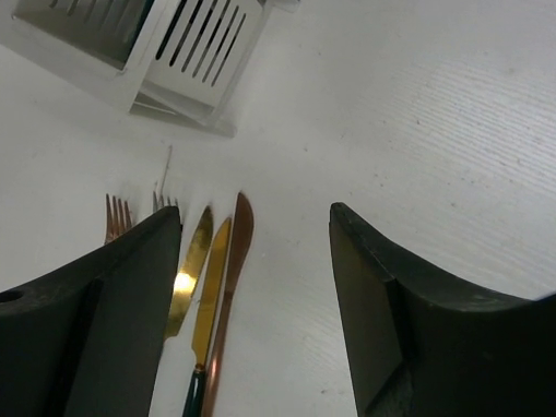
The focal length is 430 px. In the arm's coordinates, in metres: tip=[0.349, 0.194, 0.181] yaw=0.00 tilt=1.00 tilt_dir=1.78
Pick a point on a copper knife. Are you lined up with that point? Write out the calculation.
Copper knife: at (241, 236)
Spot straight below the gripper: (331, 205)
Error right in the picture ≈ -0.065 m
Error up in the picture ≈ -0.022 m
Picture right, in the arm's axes = (cos(yaw), sin(yaw)) = (cos(0.00), sin(0.00)) = (1.000, 0.000)
Picture up, in the arm's axes = (-sin(yaw), cos(yaw)) = (0.000, 1.000)
Move = error right × picture right + error up × picture up = -0.065 × (1.000, 0.000) + (-0.022) × (0.000, 1.000) = (-0.065, -0.022) m
New position = tip + move = (0.349, 0.194) + (-0.065, -0.022) = (0.284, 0.172) m
Length of the move = √((-0.065)² + (-0.022)²) = 0.069 m
Lined up (within 0.02 m)? 0.069 ≥ 0.02, so no
